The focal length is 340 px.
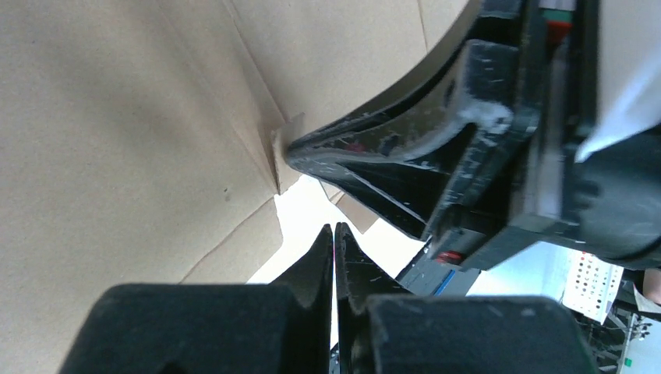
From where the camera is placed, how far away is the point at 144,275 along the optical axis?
15.2 cm

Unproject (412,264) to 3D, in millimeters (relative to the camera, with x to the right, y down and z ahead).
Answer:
(72, 72, 314)

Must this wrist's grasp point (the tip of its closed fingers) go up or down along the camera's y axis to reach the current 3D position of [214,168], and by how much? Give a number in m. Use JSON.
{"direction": "up", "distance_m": 0.028}

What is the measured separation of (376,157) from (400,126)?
14mm

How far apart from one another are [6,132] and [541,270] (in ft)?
2.419

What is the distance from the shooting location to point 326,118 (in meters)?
0.208

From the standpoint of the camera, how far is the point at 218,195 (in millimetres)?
169

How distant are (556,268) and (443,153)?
78.7 centimetres

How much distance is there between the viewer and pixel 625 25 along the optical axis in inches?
2.73

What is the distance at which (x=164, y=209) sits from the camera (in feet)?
0.500

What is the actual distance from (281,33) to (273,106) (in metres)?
0.038

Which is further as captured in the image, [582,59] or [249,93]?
[249,93]

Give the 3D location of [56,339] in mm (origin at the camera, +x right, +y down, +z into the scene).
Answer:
(-113, 61, 134)

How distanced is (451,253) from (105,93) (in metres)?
0.150

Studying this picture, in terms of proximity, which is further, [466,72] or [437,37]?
[437,37]

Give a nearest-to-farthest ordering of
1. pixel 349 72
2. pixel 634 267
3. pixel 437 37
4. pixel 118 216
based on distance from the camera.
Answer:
pixel 634 267, pixel 118 216, pixel 349 72, pixel 437 37

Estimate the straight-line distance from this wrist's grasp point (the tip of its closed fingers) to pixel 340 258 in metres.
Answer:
0.046

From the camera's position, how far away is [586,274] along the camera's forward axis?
0.815m

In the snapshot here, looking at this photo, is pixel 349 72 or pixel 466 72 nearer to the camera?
pixel 466 72

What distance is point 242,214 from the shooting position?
0.181 m

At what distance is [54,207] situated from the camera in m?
0.125

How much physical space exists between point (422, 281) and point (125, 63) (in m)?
0.298

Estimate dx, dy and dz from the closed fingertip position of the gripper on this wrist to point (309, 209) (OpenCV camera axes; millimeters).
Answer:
(-17, -5, 63)

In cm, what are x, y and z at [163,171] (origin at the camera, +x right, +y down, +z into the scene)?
(-7.7, -0.7, 14.9)

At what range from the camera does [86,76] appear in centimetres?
12.4

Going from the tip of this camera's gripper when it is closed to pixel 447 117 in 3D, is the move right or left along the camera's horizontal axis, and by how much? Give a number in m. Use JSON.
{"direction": "right", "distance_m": 0.027}

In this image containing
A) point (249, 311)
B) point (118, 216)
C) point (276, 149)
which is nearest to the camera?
point (249, 311)
